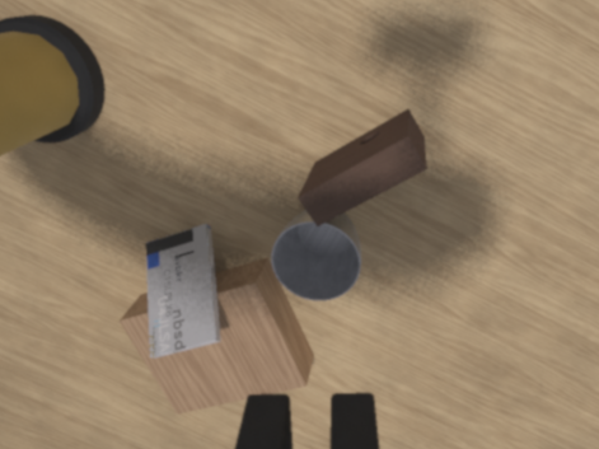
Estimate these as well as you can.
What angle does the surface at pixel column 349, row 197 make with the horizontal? 0°
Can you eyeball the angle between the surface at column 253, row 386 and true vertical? 90°
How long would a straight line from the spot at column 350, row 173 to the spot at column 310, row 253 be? 12.1 cm
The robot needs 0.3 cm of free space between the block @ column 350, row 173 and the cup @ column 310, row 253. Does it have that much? yes
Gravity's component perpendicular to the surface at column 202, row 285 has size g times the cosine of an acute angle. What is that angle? 45°
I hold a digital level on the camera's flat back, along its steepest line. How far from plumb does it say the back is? 63°
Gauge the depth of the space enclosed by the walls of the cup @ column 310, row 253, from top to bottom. 5.1 cm
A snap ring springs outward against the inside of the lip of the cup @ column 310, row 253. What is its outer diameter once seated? 6.2 cm
